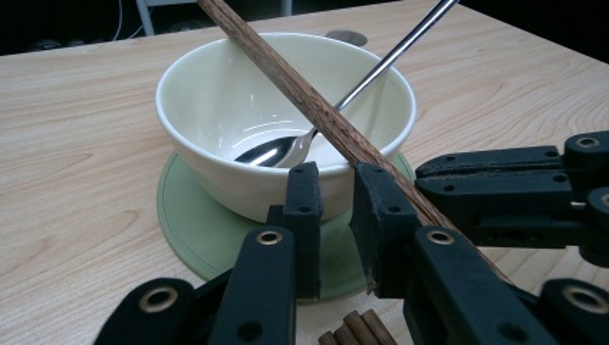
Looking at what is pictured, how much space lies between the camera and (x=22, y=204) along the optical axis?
0.18 m

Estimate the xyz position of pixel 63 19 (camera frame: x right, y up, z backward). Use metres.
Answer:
(-1.218, 0.776, -1.565)

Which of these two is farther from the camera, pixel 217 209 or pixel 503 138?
pixel 503 138

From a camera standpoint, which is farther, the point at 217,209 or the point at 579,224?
the point at 217,209

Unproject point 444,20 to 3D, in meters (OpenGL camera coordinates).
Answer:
(0.196, 0.213, -0.434)

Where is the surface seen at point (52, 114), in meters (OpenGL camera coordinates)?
(-0.191, 0.044, -0.234)

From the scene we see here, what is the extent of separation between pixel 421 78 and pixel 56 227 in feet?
1.03

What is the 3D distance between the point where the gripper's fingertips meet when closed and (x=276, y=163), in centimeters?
5.7

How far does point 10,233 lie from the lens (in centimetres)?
16.3

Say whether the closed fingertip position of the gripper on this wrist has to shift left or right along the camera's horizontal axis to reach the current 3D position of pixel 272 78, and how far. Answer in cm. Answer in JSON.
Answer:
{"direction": "left", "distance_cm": 2.4}

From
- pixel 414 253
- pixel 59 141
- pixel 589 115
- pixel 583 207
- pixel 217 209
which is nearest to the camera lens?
pixel 414 253

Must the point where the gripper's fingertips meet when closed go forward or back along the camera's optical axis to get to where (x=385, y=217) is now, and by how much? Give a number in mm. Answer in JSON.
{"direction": "back", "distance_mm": 50}

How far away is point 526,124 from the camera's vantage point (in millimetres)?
265

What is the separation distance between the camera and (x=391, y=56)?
0.17 meters

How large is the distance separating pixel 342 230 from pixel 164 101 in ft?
0.36

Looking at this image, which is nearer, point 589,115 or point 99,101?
point 99,101

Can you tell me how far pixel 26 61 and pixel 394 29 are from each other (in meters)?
0.39

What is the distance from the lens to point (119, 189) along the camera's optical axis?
0.19m

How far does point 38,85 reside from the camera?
0.26 metres

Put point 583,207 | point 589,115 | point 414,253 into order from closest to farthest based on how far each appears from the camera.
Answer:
point 414,253 < point 583,207 < point 589,115

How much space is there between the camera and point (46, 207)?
0.17 m

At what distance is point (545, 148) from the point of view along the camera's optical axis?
0.09 meters

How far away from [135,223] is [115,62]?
0.20 meters

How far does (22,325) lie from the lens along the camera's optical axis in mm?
133

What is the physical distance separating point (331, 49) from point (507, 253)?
6.16 inches

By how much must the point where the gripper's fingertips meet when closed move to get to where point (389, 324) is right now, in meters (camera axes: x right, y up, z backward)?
(0.029, -0.062, -0.029)

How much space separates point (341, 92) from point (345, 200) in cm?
9.0
